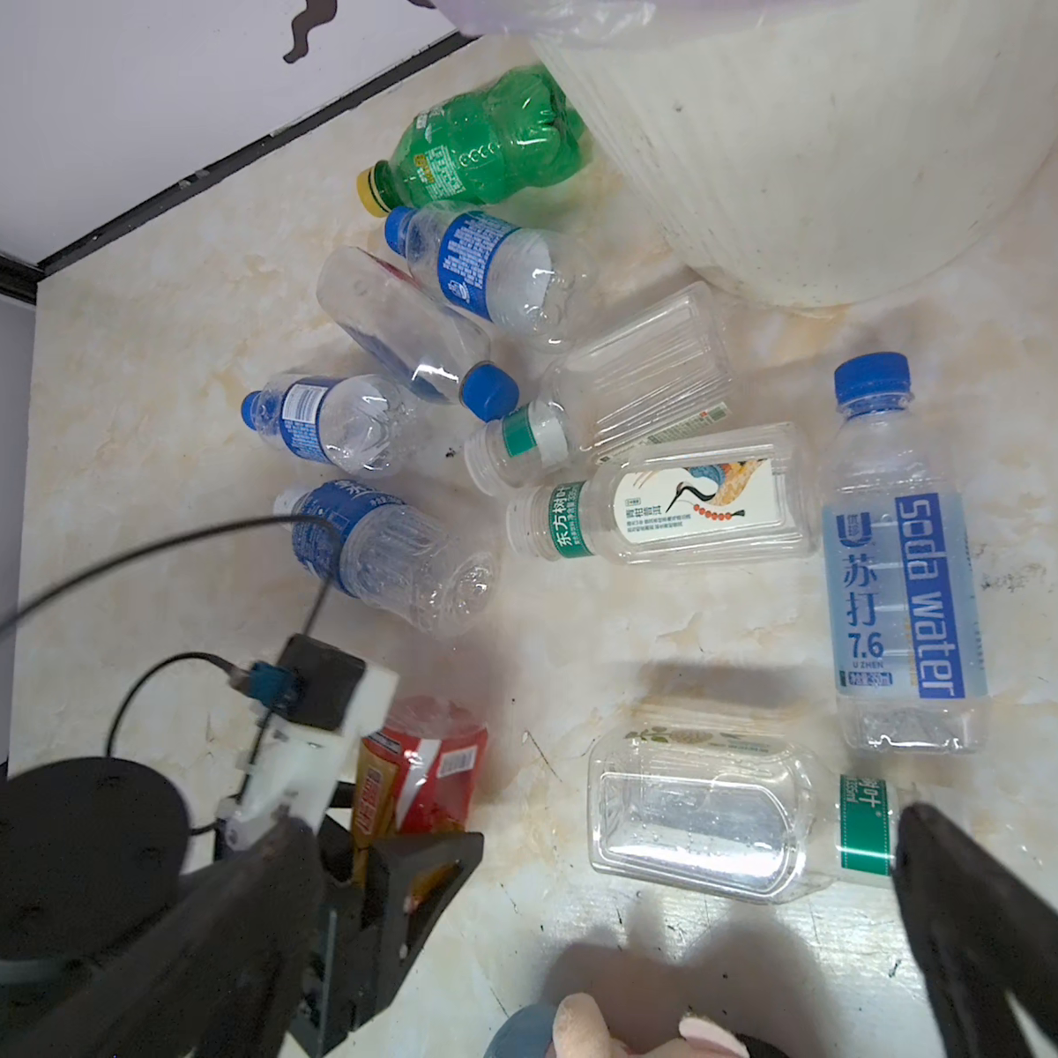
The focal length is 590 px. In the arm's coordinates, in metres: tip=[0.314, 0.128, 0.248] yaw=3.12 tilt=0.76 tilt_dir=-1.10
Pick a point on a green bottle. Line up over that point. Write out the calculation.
Green bottle: pixel (491, 145)
Going straight down, the gripper lands at: (786, 686)
Gap right in the picture ≈ -0.146 m
Gap up in the picture ≈ 0.298 m
Picture right, in the arm's axes = (cos(yaw), sin(yaw)) = (cos(3.12), sin(3.12)) = (-1.000, 0.022)
Picture up, in the arm's axes = (-sin(yaw), cos(yaw)) = (-0.022, -1.000)
Move = gap right * picture right + gap up * picture up = -0.146 * (-1.000, 0.022) + 0.298 * (-0.022, -1.000) = (0.139, -0.301) m
New position = tip + move = (0.314, 0.128) + (0.139, -0.301) = (0.453, -0.173) m
Distance to move = sqrt(0.139^2 + (-0.301)^2) = 0.332 m
Lined up already (within 0.02 m)? 0.332 >= 0.02, so no
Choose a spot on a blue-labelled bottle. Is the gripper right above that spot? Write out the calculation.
Blue-labelled bottle: pixel (897, 548)
Going straight down, the gripper lands at: (786, 686)
Gap right in the picture ≈ 0.055 m
Gap up in the picture ≈ 0.059 m
Picture right, in the arm's axes = (cos(yaw), sin(yaw)) = (cos(3.12), sin(3.12)) = (-1.000, 0.022)
Picture up, in the arm's axes = (-sin(yaw), cos(yaw)) = (-0.022, -1.000)
Move = gap right * picture right + gap up * picture up = 0.055 * (-1.000, 0.022) + 0.059 * (-0.022, -1.000) = (-0.056, -0.058) m
New position = tip + move = (0.314, 0.128) + (-0.056, -0.058) = (0.258, 0.070) m
Distance to move = sqrt((-0.056)^2 + (-0.058)^2) = 0.081 m
Lined up (within 0.02 m)? 0.081 >= 0.02, so no
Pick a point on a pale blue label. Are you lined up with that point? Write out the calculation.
Pale blue label: pixel (473, 236)
Going straight down, the gripper lands at: (786, 686)
Gap right in the picture ≈ -0.153 m
Gap up in the picture ≈ 0.239 m
Picture right, in the arm's axes = (cos(yaw), sin(yaw)) = (cos(3.12), sin(3.12)) = (-1.000, 0.022)
Picture up, in the arm's axes = (-sin(yaw), cos(yaw)) = (-0.022, -1.000)
Move = gap right * picture right + gap up * picture up = -0.153 * (-1.000, 0.022) + 0.239 * (-0.022, -1.000) = (0.148, -0.242) m
New position = tip + move = (0.314, 0.128) + (0.148, -0.242) = (0.462, -0.114) m
Distance to move = sqrt(0.148^2 + (-0.242)^2) = 0.284 m
Lined up (within 0.02 m)? 0.284 >= 0.02, so no
